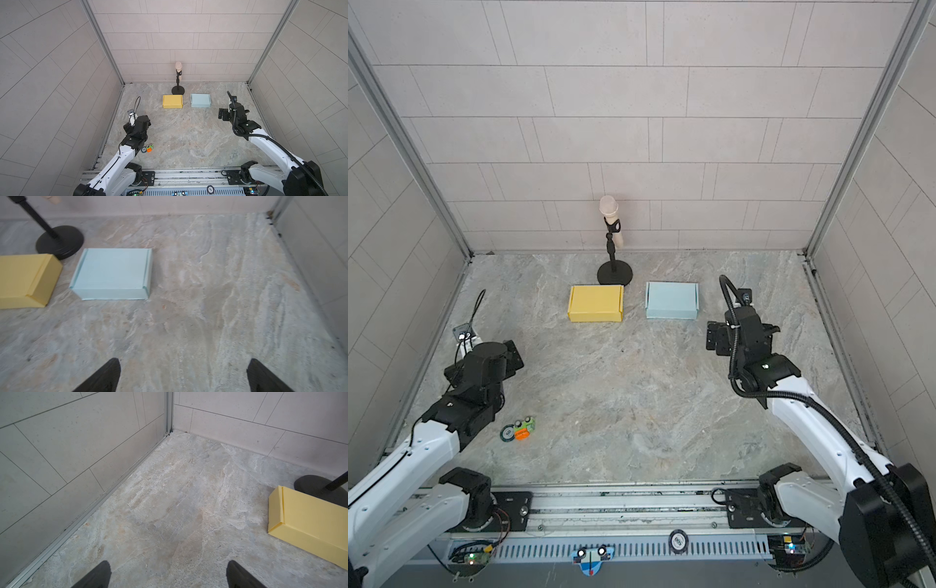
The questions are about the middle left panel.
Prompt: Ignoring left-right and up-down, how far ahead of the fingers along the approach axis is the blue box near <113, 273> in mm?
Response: 210 mm

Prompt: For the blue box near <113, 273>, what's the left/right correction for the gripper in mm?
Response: left: 142 mm

